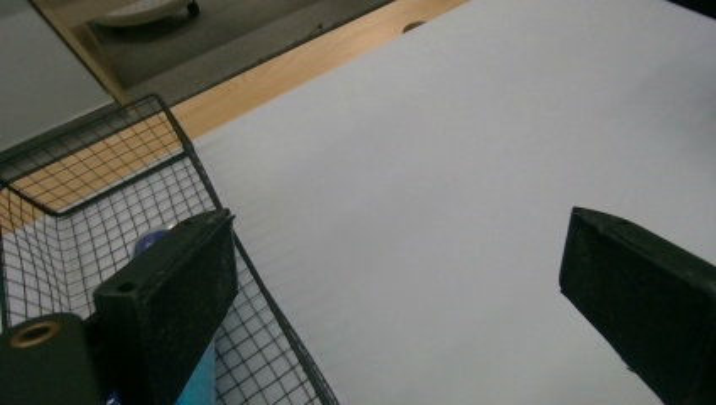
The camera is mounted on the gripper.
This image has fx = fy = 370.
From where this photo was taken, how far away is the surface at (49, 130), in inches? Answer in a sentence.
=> In camera coordinates, the surface at (49, 130) has a depth of 44.8 in.
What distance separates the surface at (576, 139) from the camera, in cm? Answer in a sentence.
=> The distance between the lens and the surface at (576, 139) is 35.4 cm.
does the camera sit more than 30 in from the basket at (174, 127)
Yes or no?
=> No.
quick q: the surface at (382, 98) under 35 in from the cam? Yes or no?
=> Yes.
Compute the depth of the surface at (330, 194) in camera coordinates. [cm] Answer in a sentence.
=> The distance between the lens and the surface at (330, 194) is 34.5 cm.
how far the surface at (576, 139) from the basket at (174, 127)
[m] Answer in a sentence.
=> Between the surface at (576, 139) and the basket at (174, 127), the distance is 0.376 m.
